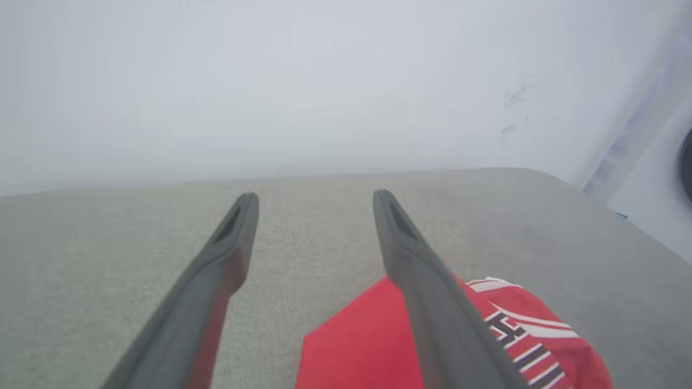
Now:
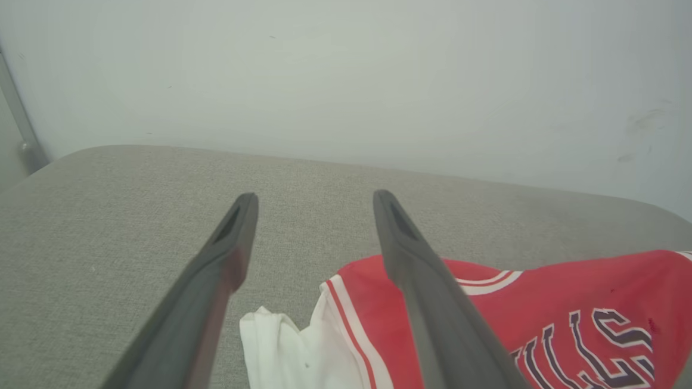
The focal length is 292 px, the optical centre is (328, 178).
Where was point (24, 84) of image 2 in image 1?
out of view
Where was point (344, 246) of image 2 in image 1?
hidden
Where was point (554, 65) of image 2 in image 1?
[439, 44]
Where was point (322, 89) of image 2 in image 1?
[216, 87]
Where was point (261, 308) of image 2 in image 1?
hidden
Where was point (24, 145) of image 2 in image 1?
out of view
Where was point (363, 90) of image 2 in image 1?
[260, 84]
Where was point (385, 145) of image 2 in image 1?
[294, 138]
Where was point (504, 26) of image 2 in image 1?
[389, 9]
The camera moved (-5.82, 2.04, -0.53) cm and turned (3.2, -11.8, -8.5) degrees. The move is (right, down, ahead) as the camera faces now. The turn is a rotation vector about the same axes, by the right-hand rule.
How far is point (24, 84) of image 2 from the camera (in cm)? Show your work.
In image 1: out of view, so can't triangulate
Estimated depth ≈ 59.4 cm
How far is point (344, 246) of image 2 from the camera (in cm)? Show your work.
In image 1: hidden, so can't triangulate
Estimated depth ≈ 31.0 cm
